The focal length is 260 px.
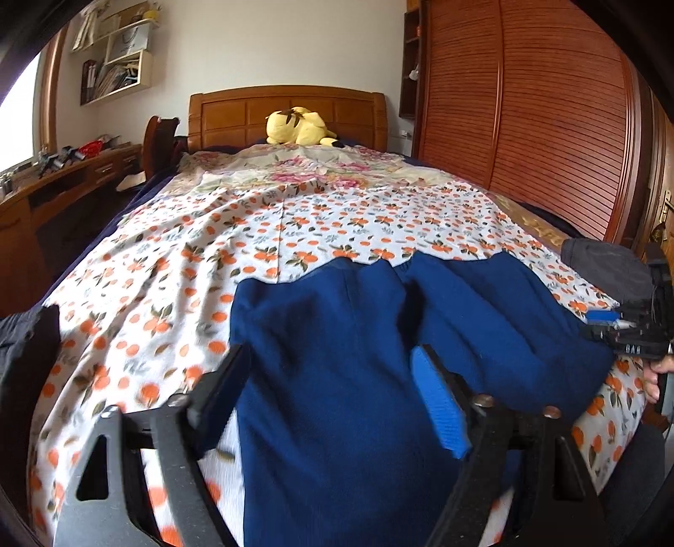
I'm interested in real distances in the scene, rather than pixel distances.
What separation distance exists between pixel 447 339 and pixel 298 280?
0.19m

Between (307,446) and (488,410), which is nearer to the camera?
(488,410)

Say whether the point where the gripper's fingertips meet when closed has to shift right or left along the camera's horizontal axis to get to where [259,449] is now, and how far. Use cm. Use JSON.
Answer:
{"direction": "left", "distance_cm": 4.4}

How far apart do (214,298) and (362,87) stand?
1894 millimetres

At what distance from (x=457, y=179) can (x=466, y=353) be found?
0.85 meters

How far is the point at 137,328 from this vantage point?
0.24 m

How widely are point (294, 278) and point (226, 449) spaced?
0.24m

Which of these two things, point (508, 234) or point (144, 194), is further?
point (144, 194)

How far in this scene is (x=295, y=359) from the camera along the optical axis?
20.5 cm

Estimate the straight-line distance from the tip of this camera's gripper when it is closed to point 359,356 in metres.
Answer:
0.09

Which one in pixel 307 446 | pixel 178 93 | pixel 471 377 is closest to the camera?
pixel 307 446

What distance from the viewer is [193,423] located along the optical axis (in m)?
0.06

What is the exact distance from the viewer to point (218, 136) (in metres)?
1.34

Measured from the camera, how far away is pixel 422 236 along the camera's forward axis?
1.639 ft

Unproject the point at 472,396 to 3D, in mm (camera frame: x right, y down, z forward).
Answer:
(48, 38, 72)

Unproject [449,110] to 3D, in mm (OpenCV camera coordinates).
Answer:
(658, -958, 1087)

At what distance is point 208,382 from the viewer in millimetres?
80

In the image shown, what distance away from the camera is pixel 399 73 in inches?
57.21

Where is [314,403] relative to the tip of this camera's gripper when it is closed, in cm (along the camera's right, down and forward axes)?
(-1.1, 5.0, 3.9)

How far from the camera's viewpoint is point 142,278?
325 millimetres

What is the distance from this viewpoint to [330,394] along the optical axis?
17.8cm

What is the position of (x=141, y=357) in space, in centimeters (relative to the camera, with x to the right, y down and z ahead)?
(-19.8, 7.8, 21.0)

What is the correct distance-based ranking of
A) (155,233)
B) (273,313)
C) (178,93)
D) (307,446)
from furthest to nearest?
(178,93) → (155,233) → (273,313) → (307,446)

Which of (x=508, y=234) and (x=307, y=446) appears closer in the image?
(x=307, y=446)

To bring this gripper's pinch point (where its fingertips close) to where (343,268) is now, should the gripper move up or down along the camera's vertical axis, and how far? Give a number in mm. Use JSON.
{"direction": "up", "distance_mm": 54}

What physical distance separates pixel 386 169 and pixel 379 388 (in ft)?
3.68

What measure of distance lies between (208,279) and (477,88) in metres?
1.39
